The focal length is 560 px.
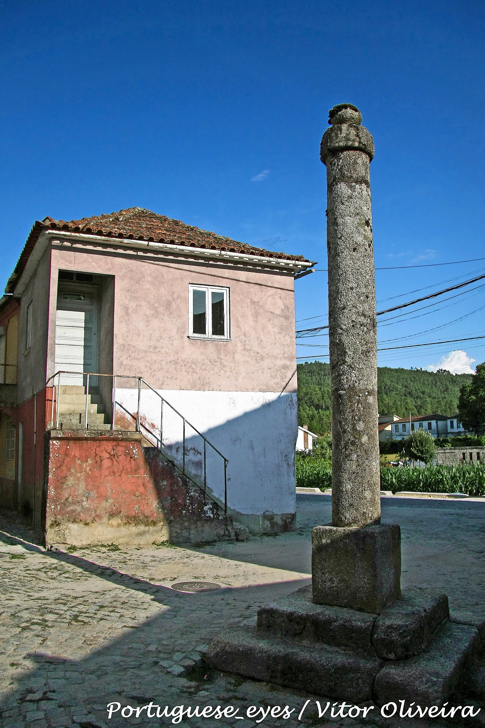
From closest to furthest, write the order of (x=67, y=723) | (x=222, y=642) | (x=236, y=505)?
1. (x=67, y=723)
2. (x=222, y=642)
3. (x=236, y=505)

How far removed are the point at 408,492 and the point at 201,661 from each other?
19.9 meters

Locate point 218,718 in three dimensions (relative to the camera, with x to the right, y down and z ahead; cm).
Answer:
(-15, 230, 363)

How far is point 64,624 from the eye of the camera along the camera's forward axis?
5.73 meters

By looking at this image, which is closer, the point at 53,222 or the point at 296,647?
the point at 296,647

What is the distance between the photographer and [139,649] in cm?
495

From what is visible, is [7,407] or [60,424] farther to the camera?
[7,407]

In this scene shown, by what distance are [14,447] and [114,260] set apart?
22.8ft

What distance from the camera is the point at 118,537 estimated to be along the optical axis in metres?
10.5

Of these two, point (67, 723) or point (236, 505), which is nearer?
point (67, 723)

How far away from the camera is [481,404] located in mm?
63188

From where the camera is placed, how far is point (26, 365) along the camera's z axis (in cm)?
1459

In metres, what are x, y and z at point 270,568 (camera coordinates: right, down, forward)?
(0.45, 3.29, 8.98)

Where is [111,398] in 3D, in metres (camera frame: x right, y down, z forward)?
(-2.80, 0.74, 11.91)

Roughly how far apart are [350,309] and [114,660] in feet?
11.7

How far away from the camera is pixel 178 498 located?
1109 centimetres

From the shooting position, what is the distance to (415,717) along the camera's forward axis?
3.40 m

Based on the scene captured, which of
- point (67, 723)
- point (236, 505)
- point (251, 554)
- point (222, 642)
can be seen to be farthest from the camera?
point (236, 505)

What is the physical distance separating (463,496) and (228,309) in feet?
44.3

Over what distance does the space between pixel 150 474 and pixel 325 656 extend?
7414mm

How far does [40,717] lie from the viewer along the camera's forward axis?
3.65 meters

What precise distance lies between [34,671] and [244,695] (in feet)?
5.69

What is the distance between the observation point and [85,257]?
39.6 feet
